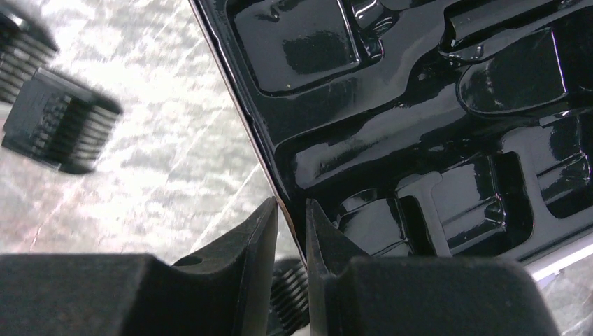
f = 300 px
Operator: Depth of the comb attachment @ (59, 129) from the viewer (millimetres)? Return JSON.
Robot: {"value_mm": 164}
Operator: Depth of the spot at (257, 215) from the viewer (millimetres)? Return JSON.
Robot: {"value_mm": 116}
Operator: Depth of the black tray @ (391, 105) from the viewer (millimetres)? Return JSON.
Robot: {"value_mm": 150}
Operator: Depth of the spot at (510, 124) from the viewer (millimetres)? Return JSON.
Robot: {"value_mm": 158}
